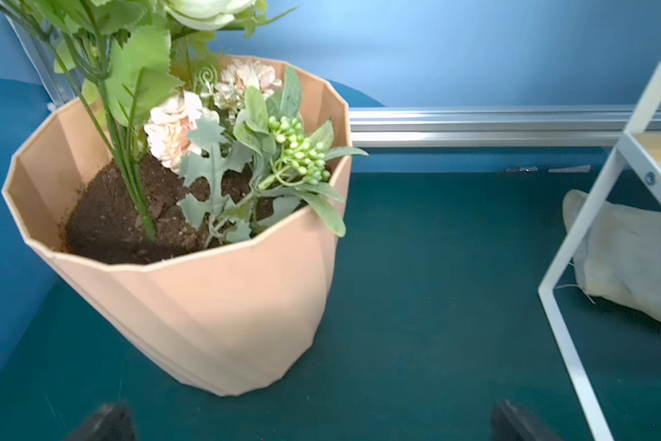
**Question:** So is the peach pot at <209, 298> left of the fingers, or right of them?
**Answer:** left

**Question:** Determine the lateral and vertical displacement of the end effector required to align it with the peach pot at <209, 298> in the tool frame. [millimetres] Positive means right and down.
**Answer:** (-46, 29)

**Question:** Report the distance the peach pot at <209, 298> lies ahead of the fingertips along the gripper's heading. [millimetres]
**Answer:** 65

